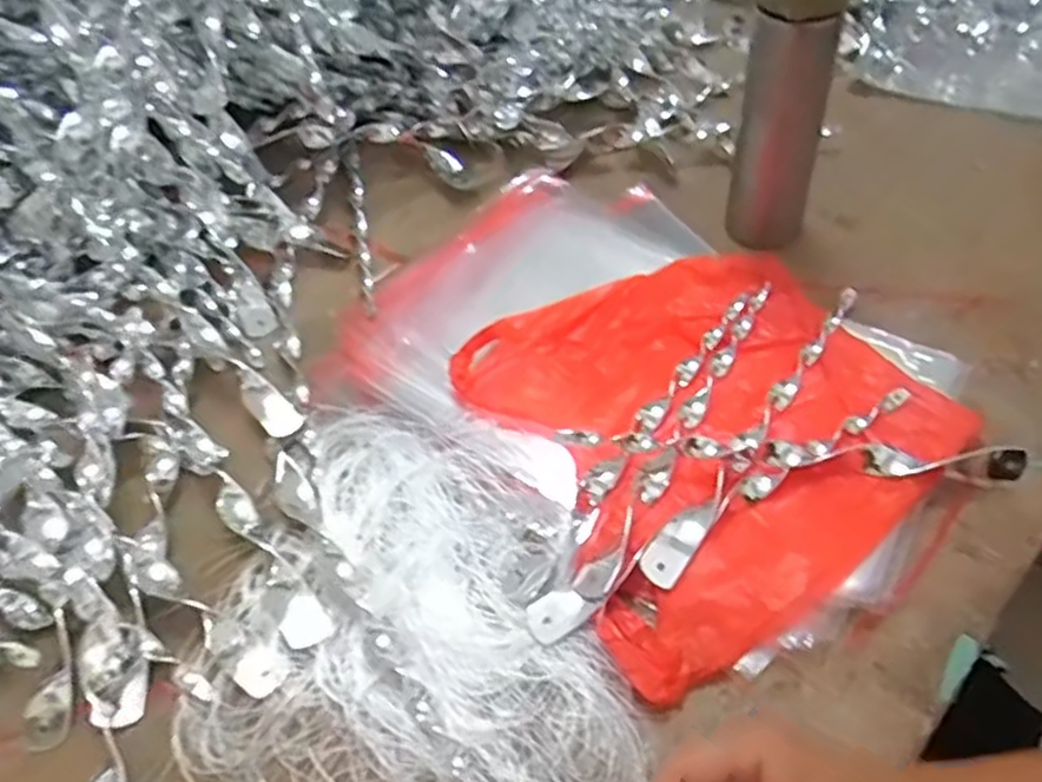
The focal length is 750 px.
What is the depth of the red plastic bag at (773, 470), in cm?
50.7
